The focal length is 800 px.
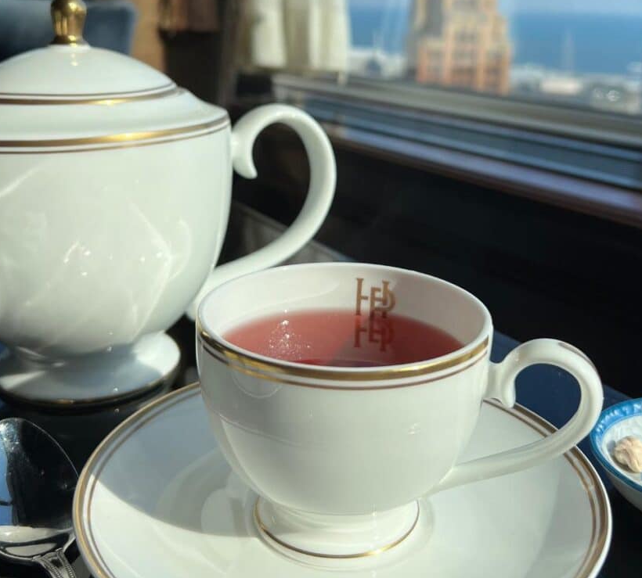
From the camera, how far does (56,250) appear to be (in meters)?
0.38

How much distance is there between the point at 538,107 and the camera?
1.18m

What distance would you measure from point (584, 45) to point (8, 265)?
103cm

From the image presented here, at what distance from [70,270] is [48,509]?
4.4 inches

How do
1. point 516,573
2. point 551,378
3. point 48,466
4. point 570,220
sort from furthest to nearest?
1. point 570,220
2. point 551,378
3. point 48,466
4. point 516,573

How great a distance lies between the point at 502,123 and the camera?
1.18 m

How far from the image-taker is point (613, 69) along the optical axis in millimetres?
1128

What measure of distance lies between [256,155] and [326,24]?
0.36 meters

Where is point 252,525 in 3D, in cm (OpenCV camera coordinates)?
(-3, 9, 32)

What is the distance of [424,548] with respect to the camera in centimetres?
30

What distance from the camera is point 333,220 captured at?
3.84 ft

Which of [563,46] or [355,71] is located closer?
[563,46]

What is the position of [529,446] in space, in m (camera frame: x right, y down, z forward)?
(0.08, 0.06, 0.31)

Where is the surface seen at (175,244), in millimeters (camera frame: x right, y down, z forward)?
(-73, -23, 405)

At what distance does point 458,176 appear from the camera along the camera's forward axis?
2.95 feet

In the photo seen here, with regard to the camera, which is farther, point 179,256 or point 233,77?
point 233,77

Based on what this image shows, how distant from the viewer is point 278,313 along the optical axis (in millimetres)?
344

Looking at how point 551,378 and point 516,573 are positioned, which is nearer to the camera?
point 516,573

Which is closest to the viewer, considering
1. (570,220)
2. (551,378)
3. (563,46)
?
(551,378)

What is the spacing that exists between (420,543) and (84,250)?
0.20 metres

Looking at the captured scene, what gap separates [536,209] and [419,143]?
0.30 m

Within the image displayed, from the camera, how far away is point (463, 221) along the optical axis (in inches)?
36.5

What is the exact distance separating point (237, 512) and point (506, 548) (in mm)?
106
